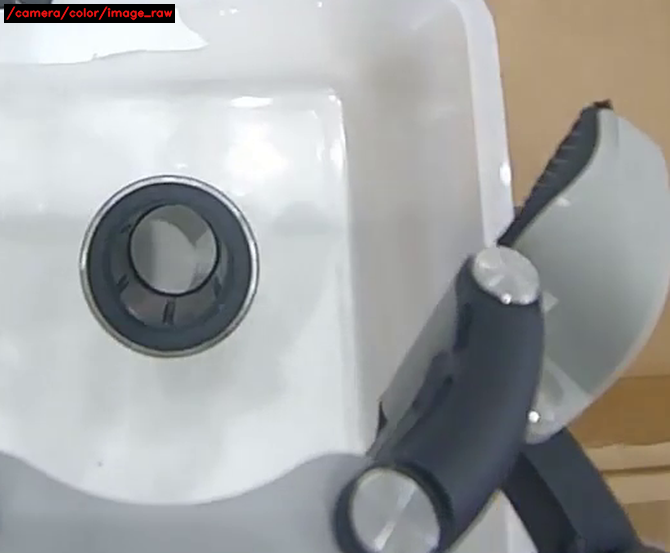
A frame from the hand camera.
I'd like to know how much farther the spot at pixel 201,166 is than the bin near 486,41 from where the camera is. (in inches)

3.1 inches

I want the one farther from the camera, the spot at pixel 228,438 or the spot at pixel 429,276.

The spot at pixel 228,438

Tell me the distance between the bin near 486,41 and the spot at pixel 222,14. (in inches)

2.8 inches

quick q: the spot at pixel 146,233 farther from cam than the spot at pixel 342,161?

No

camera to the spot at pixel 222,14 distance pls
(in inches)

6.5 inches

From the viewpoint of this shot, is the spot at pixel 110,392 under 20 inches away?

Yes

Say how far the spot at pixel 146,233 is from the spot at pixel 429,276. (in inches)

3.3 inches

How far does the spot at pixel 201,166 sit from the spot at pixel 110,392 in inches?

3.6 inches

